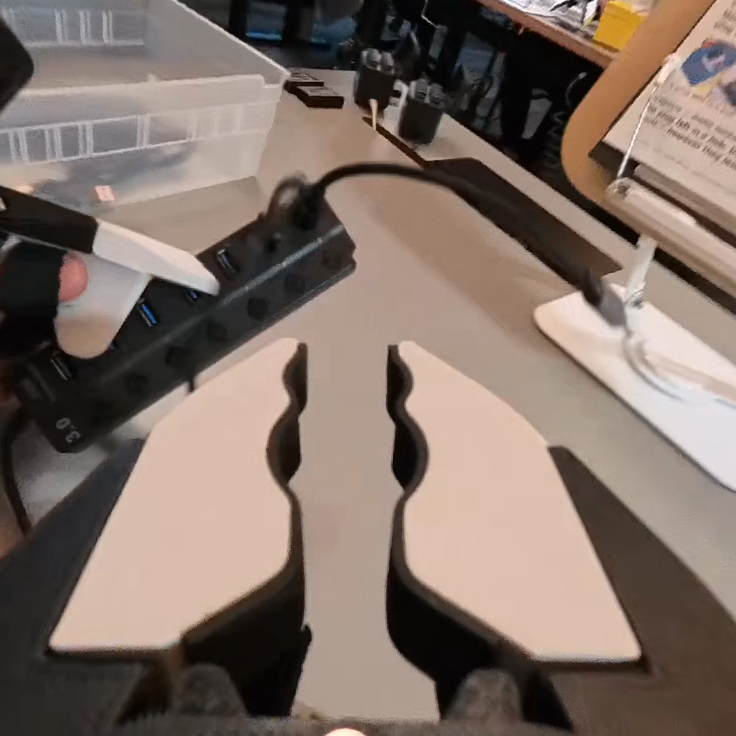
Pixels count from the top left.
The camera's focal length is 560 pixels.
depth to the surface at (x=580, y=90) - 1.81 meters.
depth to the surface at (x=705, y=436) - 0.46 meters.
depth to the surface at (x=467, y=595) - 0.07 meters.
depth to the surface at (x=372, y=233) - 0.55 meters.
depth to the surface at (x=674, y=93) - 0.40 meters.
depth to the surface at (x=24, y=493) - 0.27 meters.
